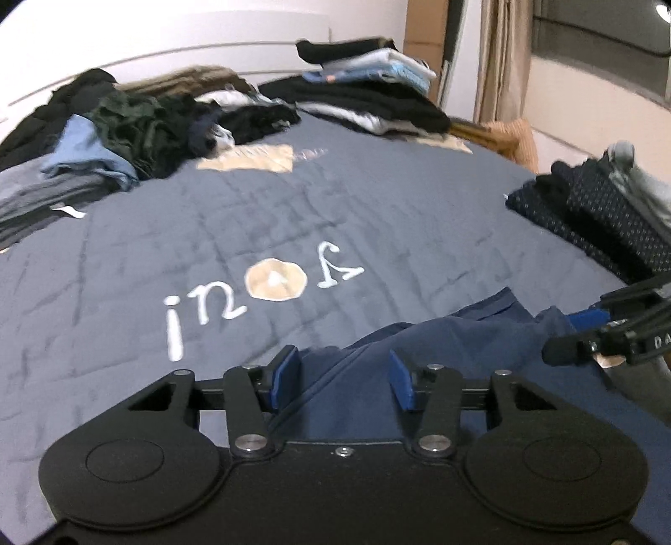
Checking: how far is the point at (506, 206) from the dark dotted garment at (594, 217)?
15.3 centimeters
Give the pixel coordinates of a grey-blue quilt.
(293, 217)
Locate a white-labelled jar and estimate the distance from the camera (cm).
no white-labelled jar in this image
Looking at this photo, what's the depth of the navy garment at (440, 336)?
18.0 centimeters
